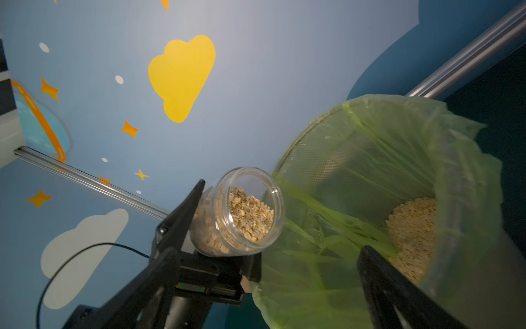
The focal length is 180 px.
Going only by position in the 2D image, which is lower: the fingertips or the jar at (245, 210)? The fingertips
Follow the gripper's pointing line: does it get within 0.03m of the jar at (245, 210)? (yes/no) No
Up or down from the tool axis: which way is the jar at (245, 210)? Down
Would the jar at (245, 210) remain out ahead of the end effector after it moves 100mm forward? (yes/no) No
